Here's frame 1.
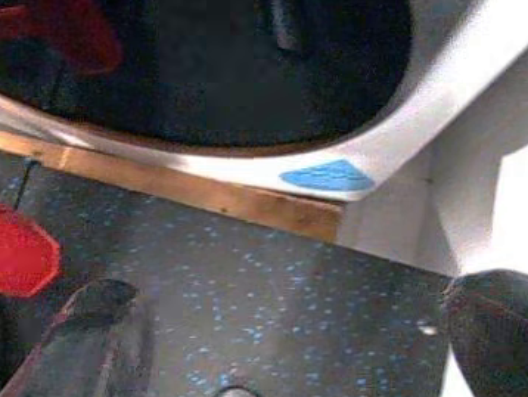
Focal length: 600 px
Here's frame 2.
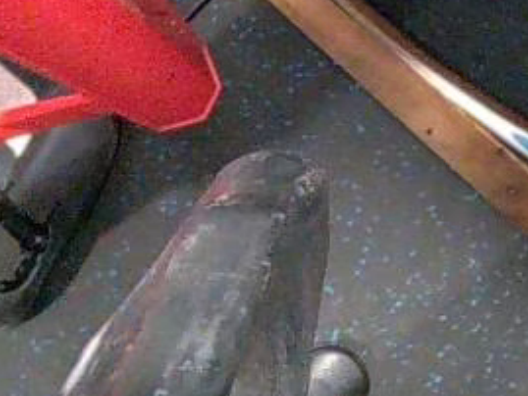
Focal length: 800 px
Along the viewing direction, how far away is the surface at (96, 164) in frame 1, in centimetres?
It's roughly 73.5 centimeters from the lens.
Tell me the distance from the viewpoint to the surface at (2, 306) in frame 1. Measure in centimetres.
Estimated at 62.2 centimeters.
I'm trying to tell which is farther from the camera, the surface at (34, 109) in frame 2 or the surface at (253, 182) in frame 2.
The surface at (34, 109) in frame 2, it's more distant.
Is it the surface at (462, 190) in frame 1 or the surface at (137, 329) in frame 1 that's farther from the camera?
The surface at (462, 190) in frame 1, I'd say.
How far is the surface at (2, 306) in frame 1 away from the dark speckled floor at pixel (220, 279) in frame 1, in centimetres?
About 24.1 centimeters.
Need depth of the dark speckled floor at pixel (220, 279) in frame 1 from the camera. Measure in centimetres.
It's about 64.0 centimeters away.
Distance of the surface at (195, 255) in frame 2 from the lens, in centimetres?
7.1 centimeters, roughly.
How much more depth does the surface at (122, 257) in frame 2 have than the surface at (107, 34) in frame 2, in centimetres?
Roughly 21.7 centimeters farther from the camera.
